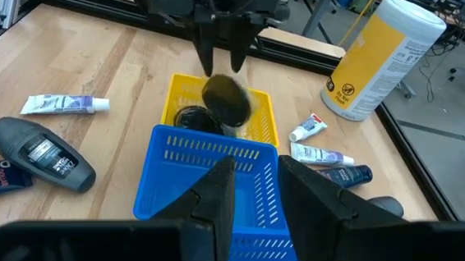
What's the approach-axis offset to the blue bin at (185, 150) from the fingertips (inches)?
About 7.8 inches.
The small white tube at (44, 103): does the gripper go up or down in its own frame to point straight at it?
Move down.
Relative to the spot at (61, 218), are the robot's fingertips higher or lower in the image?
In the image, the robot's fingertips appear higher than the spot at (61, 218).
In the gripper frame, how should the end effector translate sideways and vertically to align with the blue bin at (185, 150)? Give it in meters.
Move the gripper 0.066 meters left and 0.095 meters down.
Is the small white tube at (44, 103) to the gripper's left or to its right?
Left for the small white tube at (44, 103).
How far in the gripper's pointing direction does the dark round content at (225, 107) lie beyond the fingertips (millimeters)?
About 215 millimeters along the axis.
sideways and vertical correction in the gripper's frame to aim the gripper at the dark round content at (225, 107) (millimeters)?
It's 16 millimeters left and 43 millimeters down.
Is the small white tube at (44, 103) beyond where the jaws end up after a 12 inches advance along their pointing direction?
No
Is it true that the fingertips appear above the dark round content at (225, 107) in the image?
No.
